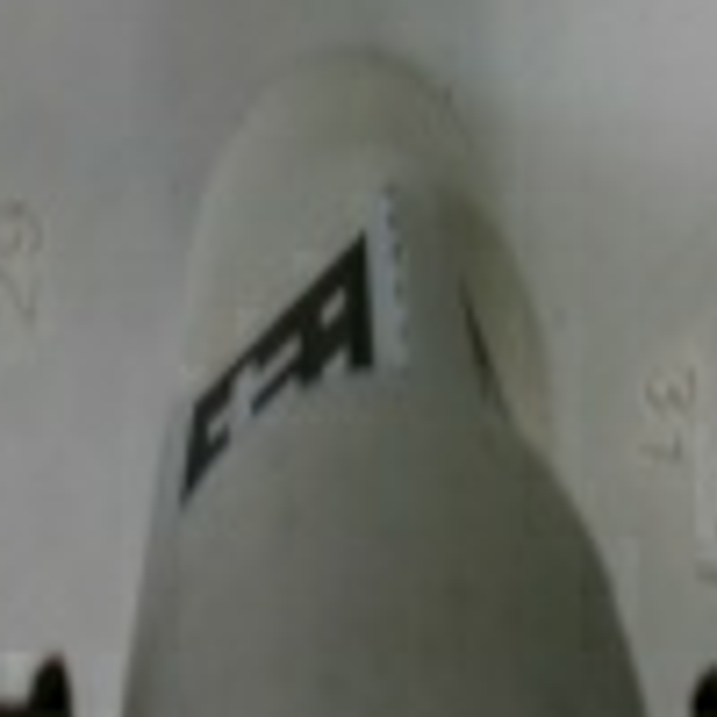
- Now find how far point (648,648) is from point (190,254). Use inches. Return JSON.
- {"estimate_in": 2.7}
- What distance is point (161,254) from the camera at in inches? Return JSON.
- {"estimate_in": 5.5}
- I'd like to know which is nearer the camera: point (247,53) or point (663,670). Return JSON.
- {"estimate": "point (247,53)"}
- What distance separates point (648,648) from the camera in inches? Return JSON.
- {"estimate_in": 6.2}
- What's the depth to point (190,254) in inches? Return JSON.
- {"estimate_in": 5.5}
